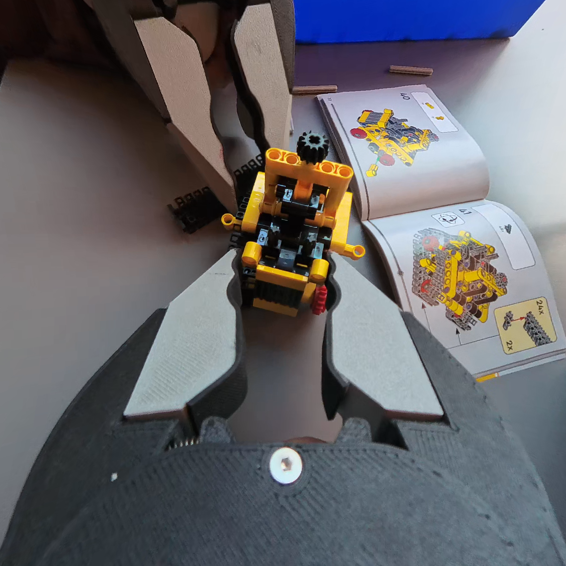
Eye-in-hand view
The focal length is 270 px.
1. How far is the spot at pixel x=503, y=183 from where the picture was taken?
0.213 m
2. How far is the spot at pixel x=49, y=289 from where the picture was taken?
0.166 m
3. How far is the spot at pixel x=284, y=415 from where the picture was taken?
0.155 m
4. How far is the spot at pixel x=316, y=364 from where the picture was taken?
0.164 m
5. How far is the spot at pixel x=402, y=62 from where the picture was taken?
0.245 m
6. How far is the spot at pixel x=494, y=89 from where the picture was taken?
0.243 m
